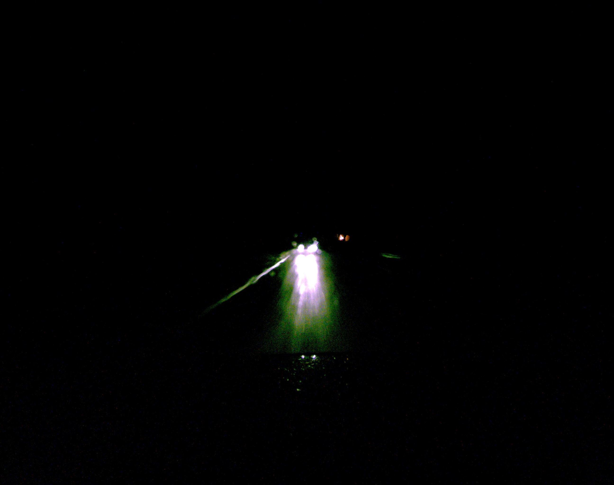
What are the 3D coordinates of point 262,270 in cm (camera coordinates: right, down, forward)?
(-256, 142, 1204)

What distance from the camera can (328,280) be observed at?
31.3 ft

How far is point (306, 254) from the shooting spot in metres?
28.1

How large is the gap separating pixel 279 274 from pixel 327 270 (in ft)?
9.62

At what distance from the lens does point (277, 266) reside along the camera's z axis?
51.2ft

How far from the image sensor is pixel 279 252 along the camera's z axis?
29888 mm

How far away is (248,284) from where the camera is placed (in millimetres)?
8620

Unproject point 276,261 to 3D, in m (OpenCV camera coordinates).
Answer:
(-2.48, 1.28, 16.70)

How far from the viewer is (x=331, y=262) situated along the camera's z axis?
56.9ft

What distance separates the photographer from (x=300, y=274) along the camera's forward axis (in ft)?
36.9

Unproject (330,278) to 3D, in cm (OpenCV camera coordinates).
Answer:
(104, 154, 998)

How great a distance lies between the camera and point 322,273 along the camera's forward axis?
38.2 feet

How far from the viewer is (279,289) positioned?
793cm

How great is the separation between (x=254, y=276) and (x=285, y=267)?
484cm
